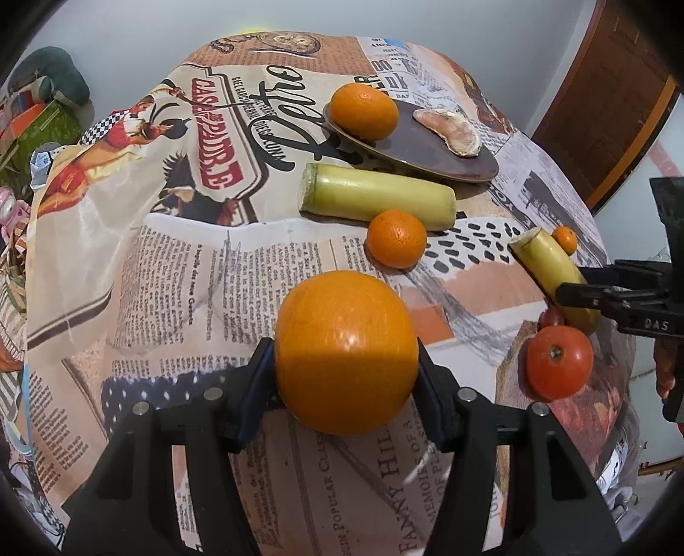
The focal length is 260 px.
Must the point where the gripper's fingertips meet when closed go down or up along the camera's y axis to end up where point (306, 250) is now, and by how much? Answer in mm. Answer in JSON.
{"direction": "up", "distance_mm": 51}

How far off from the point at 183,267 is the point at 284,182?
0.328 feet

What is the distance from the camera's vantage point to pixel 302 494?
0.09 m

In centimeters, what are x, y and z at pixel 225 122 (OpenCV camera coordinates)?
(-13.3, -17.3, 23.9)

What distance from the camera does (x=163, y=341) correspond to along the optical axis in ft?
0.38

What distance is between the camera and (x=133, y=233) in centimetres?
14.5

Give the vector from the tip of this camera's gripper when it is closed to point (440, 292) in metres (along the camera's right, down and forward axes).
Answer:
(0.062, -0.024, 0.029)

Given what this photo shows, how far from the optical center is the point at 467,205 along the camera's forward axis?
0.690 ft

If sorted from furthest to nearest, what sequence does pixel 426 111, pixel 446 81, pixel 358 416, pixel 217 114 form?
pixel 446 81, pixel 426 111, pixel 217 114, pixel 358 416

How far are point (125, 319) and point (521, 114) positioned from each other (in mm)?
2445

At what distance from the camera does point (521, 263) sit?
0.19 metres

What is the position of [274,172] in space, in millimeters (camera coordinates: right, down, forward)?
(-55, -82, 194)

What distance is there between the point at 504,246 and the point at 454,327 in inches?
3.85

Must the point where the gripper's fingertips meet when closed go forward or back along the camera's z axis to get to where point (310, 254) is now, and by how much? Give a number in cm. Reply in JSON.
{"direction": "forward", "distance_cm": 3.2}

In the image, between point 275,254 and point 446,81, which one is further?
point 446,81

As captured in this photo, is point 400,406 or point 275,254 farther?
point 275,254

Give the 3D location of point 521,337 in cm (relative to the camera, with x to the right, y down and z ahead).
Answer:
(12.4, 4.3, 14.8)

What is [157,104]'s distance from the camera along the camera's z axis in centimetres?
19.1

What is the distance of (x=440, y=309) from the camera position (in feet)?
0.50

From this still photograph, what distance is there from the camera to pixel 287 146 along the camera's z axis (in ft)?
0.69

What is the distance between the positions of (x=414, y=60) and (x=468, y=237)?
440mm

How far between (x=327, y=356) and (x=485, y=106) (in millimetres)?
537

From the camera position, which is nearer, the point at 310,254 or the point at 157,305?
the point at 157,305

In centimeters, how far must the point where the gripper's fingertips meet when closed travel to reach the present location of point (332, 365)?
5.3

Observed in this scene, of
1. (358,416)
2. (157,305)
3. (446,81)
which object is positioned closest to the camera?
(358,416)

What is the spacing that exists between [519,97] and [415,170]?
6.766 ft

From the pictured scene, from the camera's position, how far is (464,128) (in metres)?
0.25
